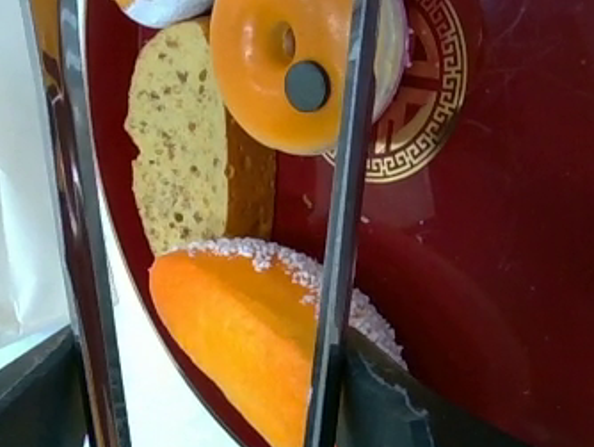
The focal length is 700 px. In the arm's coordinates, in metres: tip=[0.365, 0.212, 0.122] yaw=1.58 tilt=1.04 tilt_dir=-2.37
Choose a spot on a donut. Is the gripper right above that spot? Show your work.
Donut: pixel (283, 8)
Spot straight below the gripper: (475, 269)
Gap right in the picture: about -0.047 m
Gap up in the picture: about 0.077 m
Picture right, in the arm's axes = (cos(yaw), sin(yaw)) = (cos(1.58), sin(1.58)) = (-0.009, 1.000)
Picture up, in the arm's axes = (-sin(yaw), cos(yaw)) = (-1.000, -0.009)
Move = gap right * picture right + gap up * picture up = -0.047 * (-0.009, 1.000) + 0.077 * (-1.000, -0.009) = (-0.077, -0.048) m
Target = tip + move = (0.365, 0.212) + (-0.077, -0.048) = (0.288, 0.164) m
Length of the move = sqrt((-0.077)^2 + (-0.048)^2) = 0.091 m
Lined up (within 0.02 m)? 0.091 >= 0.02, so no
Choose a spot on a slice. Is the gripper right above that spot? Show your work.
Slice: pixel (203, 177)
Spot straight below the gripper: (475, 269)
Gap right in the picture: about -0.103 m
Gap up in the picture: about 0.022 m
Picture right, in the arm's axes = (cos(yaw), sin(yaw)) = (cos(1.58), sin(1.58)) = (-0.009, 1.000)
Picture up, in the arm's axes = (-sin(yaw), cos(yaw)) = (-1.000, -0.009)
Move = gap right * picture right + gap up * picture up = -0.103 * (-0.009, 1.000) + 0.022 * (-1.000, -0.009) = (-0.021, -0.103) m
Target = tip + move = (0.365, 0.212) + (-0.021, -0.103) = (0.344, 0.109) m
Length of the move = sqrt((-0.021)^2 + (-0.103)^2) = 0.105 m
Lined up (within 0.02 m)? 0.105 >= 0.02, so no
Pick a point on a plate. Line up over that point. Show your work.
Plate: pixel (587, 223)
Spot straight below the gripper: (475, 269)
Gap right in the picture: about 0.032 m
Gap up in the picture: about 0.019 m
Picture right, in the arm's axes = (cos(yaw), sin(yaw)) = (cos(1.58), sin(1.58)) = (-0.009, 1.000)
Picture up, in the arm's axes = (-sin(yaw), cos(yaw)) = (-1.000, -0.009)
Move = gap right * picture right + gap up * picture up = 0.032 * (-0.009, 1.000) + 0.019 * (-1.000, -0.009) = (-0.019, 0.032) m
Target = tip + move = (0.365, 0.212) + (-0.019, 0.032) = (0.346, 0.244) m
Length of the move = sqrt((-0.019)^2 + 0.032^2) = 0.037 m
Already lined up (within 0.02 m)? 0.037 >= 0.02, so no
